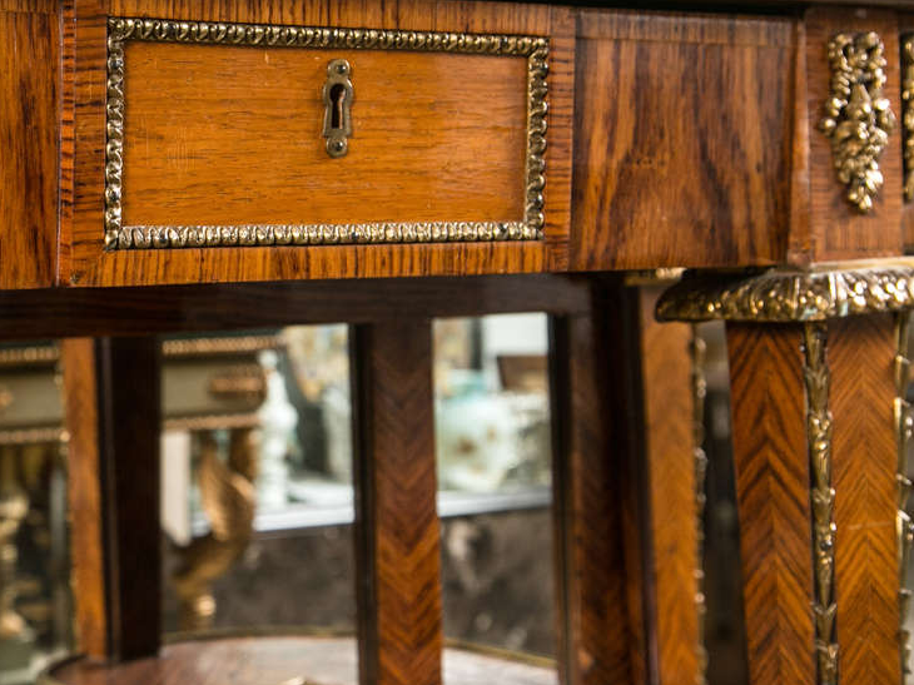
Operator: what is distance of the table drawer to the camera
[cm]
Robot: The table drawer sits about 100.1 cm away.
